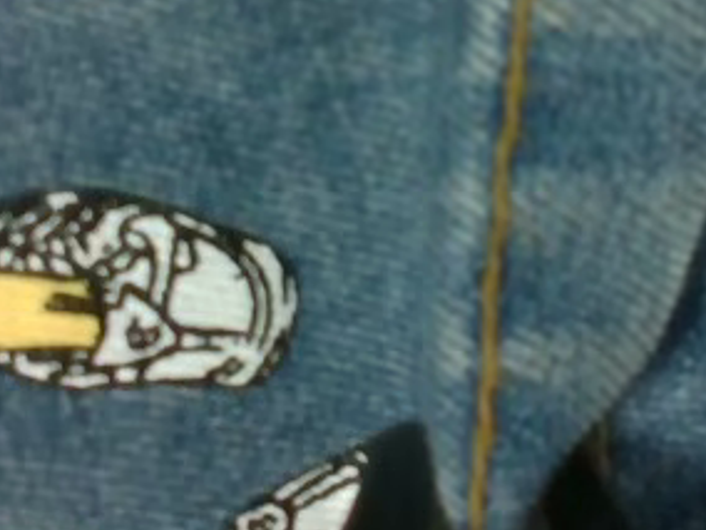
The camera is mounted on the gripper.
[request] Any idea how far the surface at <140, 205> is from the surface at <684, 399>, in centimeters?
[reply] approx 4.6 cm
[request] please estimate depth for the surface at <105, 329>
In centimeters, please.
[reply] It's about 12.3 cm away.
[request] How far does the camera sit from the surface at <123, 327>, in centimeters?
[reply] It's roughly 12.3 cm from the lens.
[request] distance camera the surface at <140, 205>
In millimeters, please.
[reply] Somewhere near 121 mm.
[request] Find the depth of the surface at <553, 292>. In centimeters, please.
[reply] That's 11.4 cm.
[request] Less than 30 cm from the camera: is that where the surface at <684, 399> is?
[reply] Yes
